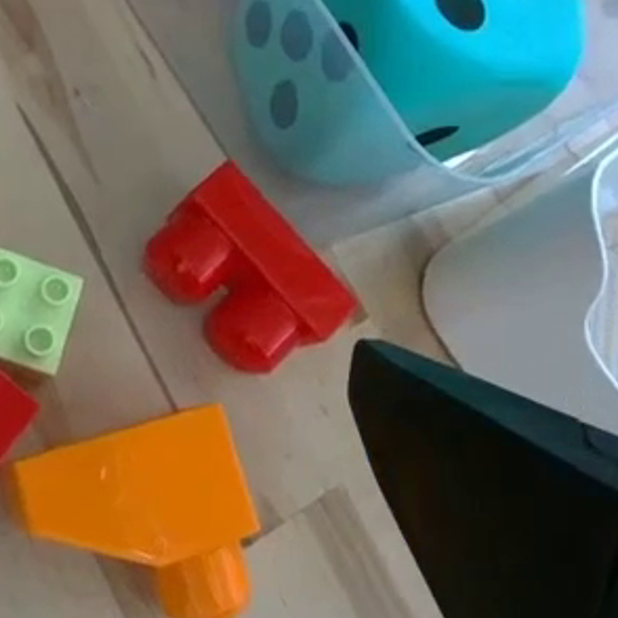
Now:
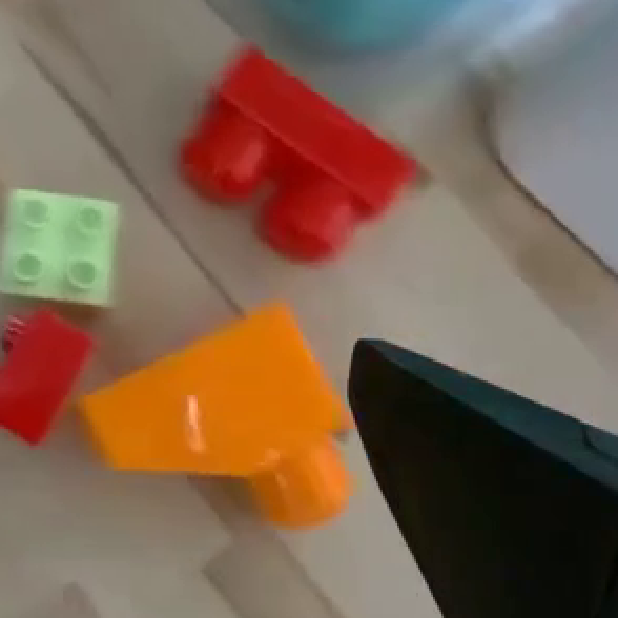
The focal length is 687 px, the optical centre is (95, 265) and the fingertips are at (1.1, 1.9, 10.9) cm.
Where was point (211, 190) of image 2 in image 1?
[170, 285]
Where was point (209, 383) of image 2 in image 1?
[137, 469]
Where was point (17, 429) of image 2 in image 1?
out of view
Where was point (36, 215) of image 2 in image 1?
[4, 274]
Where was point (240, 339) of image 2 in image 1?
[173, 432]
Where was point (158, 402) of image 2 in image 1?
[86, 478]
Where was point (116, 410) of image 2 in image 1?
[45, 479]
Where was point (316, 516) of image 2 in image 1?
[211, 617]
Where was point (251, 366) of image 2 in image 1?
[181, 460]
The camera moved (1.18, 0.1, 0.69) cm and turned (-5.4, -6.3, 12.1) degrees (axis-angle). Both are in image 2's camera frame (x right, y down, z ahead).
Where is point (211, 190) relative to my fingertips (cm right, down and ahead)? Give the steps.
In image 1: (170, 285)
Lens distortion: small
With the camera's turn undone = (170, 285) rotated by (5.4, 6.3, -12.1) degrees = (243, 196)
Shift in x = 243 - 211 = 32 px
Pixels from centre = 243 - 95 = 148 px
Depth = (focal length * move right - pixels from centre * move ahead) / shift = (687 * 1.18 - 148 * 0.69) / 32 = (810.66 - 102.12) / 32 = 708.54 / 32 = 22.1 cm
Right of the camera = (x - centre x) * depth / focal length = (211 - 95) * 22.1 / 687 = 3.7 cm
Down from the camera = (y - centre y) * depth / focal length = (190 - 265) * 22.1 / 687 = -2.4 cm
From the fingertips = (right, down, depth) - fingertips = (3.7, -2.4, 22.1) - (1.1, 1.9, 10.9) = (2.6, -4.3, 11.2) cm
Would closing now pinch that exact spot? no
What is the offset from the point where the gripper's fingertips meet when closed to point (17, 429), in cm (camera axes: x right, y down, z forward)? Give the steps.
In image 1: out of view, so can't triangulate
Depth by eye ≈ 17.3 cm
Right of the camera = (x - centre x) * depth / focal length = (17 - 95) * 17.3 / 687 = -2.0 cm
Down from the camera = (y - centre y) * depth / focal length = (429 - 265) * 17.3 / 687 = 4.1 cm
From the fingertips = (right, down, depth) - fingertips = (-2.0, 4.1, 17.3) - (1.1, 1.9, 10.9) = (-3.1, 2.2, 6.4) cm
Would closing now pinch that exact spot? no
